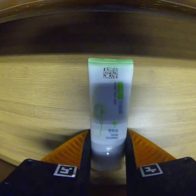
gripper aperture needed for the white tube at x=110, y=102? In m, please. A rough figure will do. Tell me briefly.
Probably around 0.03 meters.
How much distance separates the camera from the white tube at x=110, y=102? In m, please. A rough figure will do. Tell me briefly.
Somewhere near 0.11 meters.
